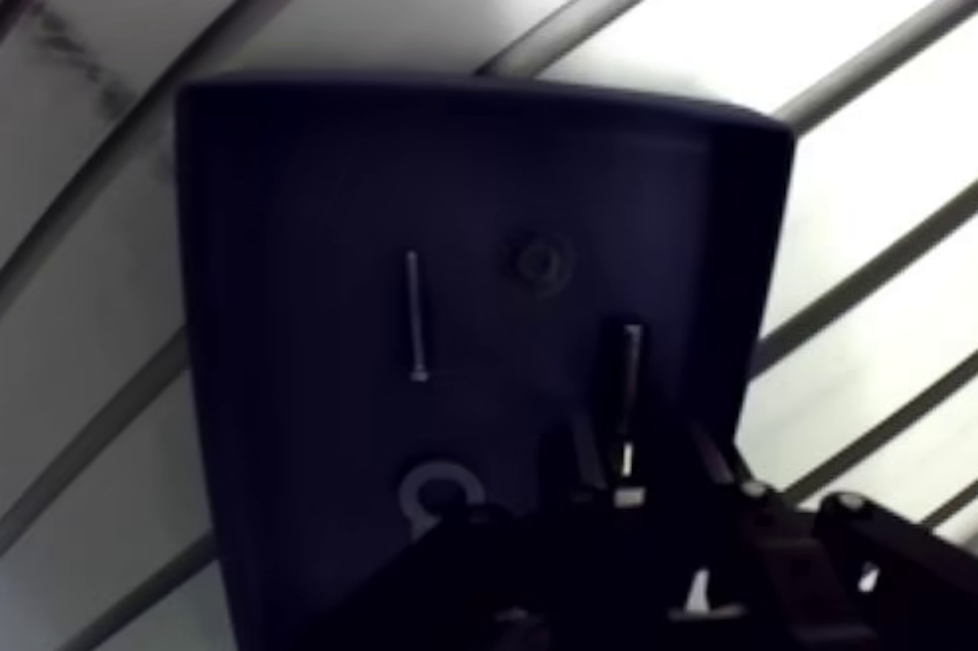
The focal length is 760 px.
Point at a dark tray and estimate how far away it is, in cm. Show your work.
Pixel: (489, 175)
Opposite edges: (195, 374), (747, 363)
Size in pixels = sqrt((747 - 195)^2 + (374 - 363)^2) = 552 px
Physical size: about 12.7 cm
Distance = focal length * physical size / size in pixels = 760 * 12.7 / 552 = 17.5 cm
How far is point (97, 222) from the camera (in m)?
0.173
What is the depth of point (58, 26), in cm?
15.0
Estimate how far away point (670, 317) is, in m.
0.182
